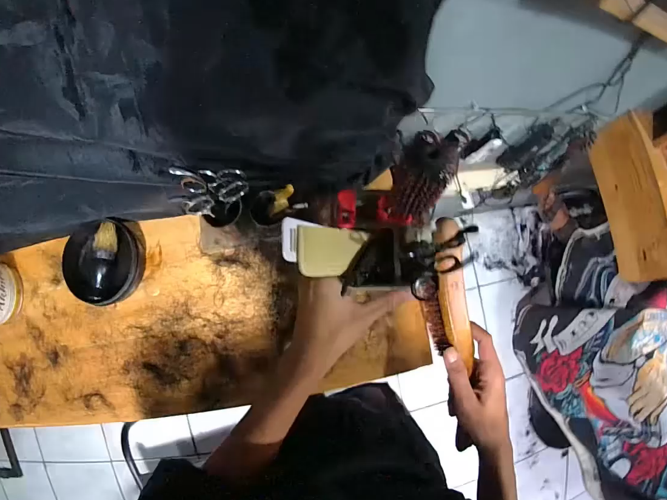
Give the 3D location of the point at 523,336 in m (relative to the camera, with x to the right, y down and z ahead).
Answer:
(0.773, 0.325, 1.328)

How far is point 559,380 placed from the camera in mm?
1057

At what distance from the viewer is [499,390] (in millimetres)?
343

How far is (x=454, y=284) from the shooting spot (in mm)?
370

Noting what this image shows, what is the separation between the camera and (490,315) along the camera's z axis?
137.0 cm

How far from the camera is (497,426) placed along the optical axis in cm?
32.6

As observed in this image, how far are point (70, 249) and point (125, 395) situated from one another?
0.19 meters

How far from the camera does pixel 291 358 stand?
1.138 feet

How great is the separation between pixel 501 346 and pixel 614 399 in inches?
23.38

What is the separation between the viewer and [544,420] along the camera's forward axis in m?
1.31

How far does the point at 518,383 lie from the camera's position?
1.32 m

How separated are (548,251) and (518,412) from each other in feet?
2.16

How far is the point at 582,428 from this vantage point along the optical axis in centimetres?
95.1

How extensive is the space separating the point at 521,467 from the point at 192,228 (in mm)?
1604

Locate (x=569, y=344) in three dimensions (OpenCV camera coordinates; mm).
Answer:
(820, 295, 1061)

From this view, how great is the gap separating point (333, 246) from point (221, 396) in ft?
0.74

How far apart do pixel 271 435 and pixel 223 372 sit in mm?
97

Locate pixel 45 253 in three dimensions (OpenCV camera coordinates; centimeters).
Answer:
(-37.3, -0.5, 38.1)
